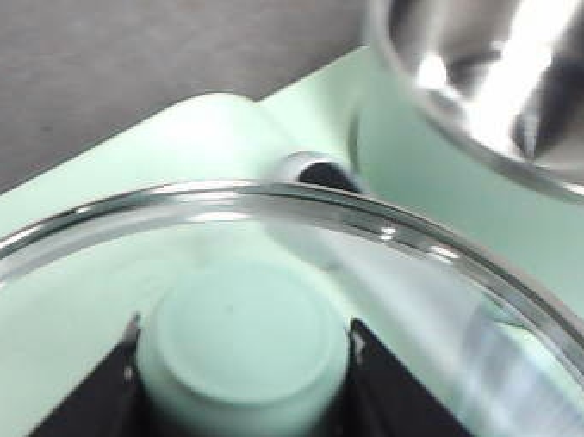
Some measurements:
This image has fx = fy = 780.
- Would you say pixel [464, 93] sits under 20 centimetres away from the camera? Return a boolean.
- False
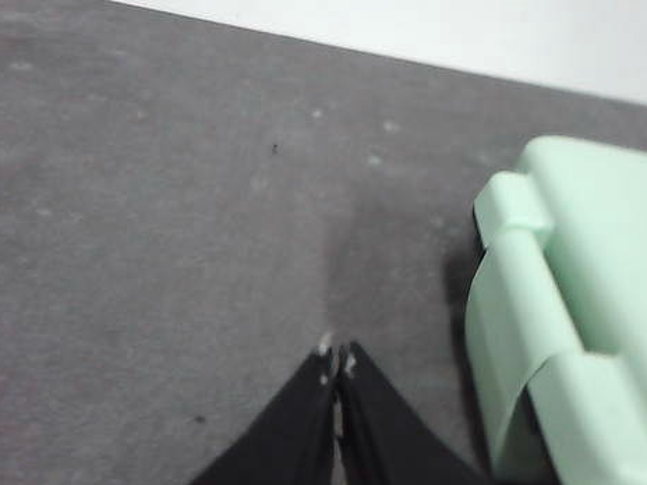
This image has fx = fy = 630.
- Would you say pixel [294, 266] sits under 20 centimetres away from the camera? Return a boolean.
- False
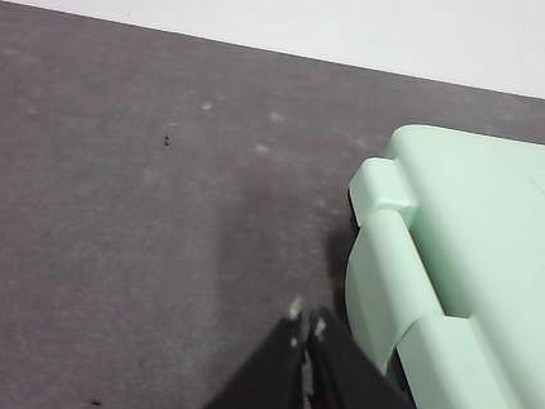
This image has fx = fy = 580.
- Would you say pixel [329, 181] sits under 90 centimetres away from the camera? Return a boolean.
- True
